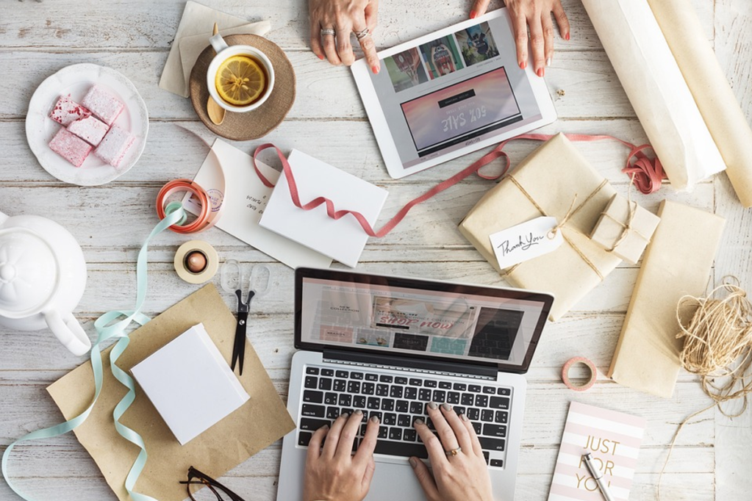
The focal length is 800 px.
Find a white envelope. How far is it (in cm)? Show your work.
Pixel: (249, 205)
Opposite edges: (206, 156), (311, 267)
Size in the image = sqrt((311 - 206)^2 + (267 - 156)^2) = 153 px
Actual size: about 20.7 cm
Depth = focal length * actual size / size in the image = 800 * 20.7 / 153 = 108.2 cm
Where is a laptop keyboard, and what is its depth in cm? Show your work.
Pixel: (401, 408)
Opposite edges: (302, 397), (509, 419)
Size in the image = sqrt((509 - 302)^2 + (419 - 397)^2) = 208 px
Actual size: about 27.9 cm
Depth = focal length * actual size / size in the image = 800 * 27.9 / 208 = 107.3 cm
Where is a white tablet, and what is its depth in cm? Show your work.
Pixel: (451, 94)
Opposite edges: (370, 120), (531, 70)
Size in the image = sqrt((531 - 370)^2 + (120 - 70)^2) = 169 px
Actual size: about 22.9 cm
Depth = focal length * actual size / size in the image = 800 * 22.9 / 169 = 108.4 cm
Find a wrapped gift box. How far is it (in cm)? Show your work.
Pixel: (662, 297)
Opposite edges: (636, 388), (694, 208)
Size in the image = sqrt((694 - 636)^2 + (388 - 208)^2) = 189 px
Actual size: about 25.8 cm
Depth = focal length * actual size / size in the image = 800 * 25.8 / 189 = 109.2 cm
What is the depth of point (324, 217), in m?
1.079
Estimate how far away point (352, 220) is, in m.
1.082
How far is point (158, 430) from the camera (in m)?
1.077
